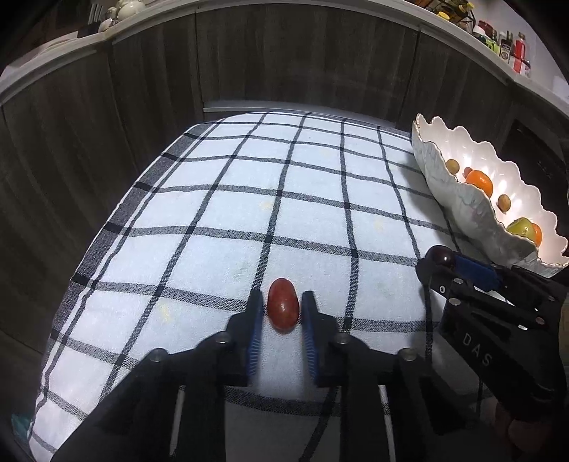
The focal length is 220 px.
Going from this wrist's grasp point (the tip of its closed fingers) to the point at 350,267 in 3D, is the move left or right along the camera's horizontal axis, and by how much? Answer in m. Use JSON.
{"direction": "right", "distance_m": 0.048}

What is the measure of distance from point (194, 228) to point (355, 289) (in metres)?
0.13

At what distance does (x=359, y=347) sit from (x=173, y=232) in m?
0.15

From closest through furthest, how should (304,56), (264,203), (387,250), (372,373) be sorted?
(372,373), (387,250), (264,203), (304,56)

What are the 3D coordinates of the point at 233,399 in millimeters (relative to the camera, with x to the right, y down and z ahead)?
(-25, 83, 91)

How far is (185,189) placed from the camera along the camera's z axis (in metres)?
0.19

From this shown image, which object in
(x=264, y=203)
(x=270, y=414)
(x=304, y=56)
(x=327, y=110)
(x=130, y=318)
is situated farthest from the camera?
(x=327, y=110)

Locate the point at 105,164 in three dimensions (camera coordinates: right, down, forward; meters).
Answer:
(-0.652, -0.286, 0.575)

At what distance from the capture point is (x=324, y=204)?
0.19 m

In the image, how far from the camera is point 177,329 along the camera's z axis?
0.11 meters

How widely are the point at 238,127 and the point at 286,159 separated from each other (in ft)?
0.38

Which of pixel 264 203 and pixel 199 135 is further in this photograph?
pixel 199 135

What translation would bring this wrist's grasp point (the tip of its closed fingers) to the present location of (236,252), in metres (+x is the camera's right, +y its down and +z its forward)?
(-0.031, -0.028, 0.019)

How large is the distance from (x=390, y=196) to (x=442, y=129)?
0.20m

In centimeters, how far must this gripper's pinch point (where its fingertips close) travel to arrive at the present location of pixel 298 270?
2.4

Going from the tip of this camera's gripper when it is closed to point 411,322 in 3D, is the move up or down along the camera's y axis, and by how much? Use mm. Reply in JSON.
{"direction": "down", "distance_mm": 19}

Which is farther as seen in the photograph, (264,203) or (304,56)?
(304,56)

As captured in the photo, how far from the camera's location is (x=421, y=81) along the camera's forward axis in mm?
384

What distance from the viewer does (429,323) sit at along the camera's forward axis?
0.12m

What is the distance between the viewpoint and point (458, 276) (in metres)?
0.10

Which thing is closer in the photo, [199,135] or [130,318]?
[130,318]

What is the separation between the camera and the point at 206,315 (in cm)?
12.0

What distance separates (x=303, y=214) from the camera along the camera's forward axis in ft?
0.58

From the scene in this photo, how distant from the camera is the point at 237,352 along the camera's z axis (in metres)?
0.07

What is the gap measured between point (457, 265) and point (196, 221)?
0.21 m

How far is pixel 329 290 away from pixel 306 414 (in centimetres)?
7.8

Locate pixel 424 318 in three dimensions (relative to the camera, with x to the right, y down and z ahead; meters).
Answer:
(0.100, 0.054, 0.122)
